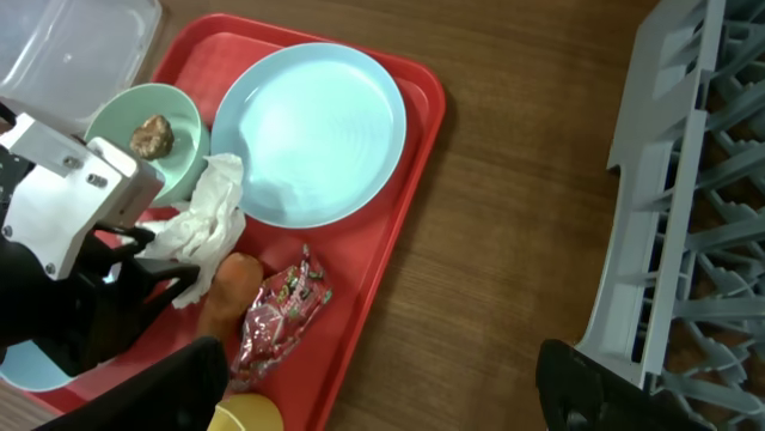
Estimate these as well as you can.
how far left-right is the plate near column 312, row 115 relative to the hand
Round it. left: 0.07 m
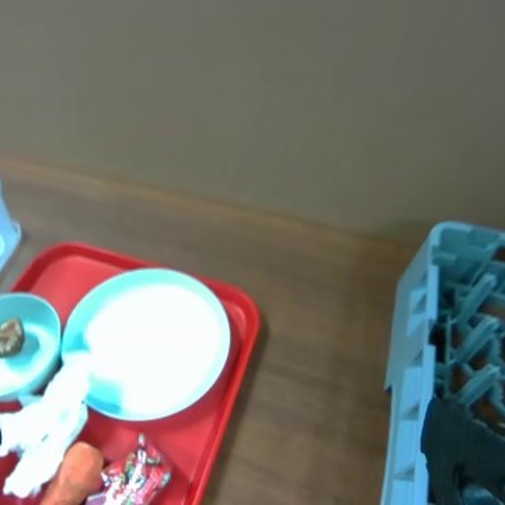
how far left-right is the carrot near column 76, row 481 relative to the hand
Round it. left: 0.12 m
